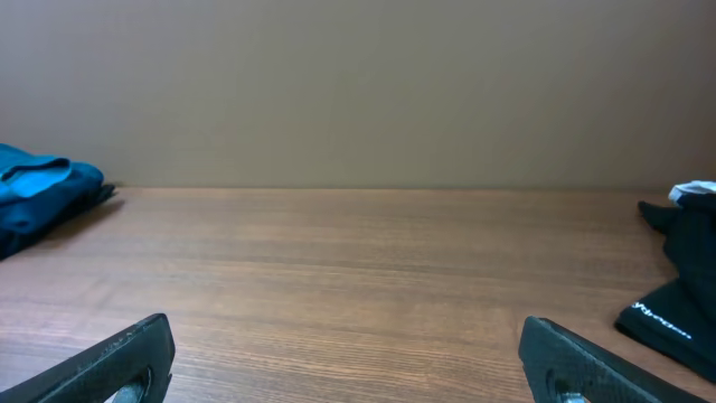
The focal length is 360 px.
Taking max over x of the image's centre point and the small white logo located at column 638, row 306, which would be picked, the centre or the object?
the object

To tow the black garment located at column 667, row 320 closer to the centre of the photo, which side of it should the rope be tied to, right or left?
left

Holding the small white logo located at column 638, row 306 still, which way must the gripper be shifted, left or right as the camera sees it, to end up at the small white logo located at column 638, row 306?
right

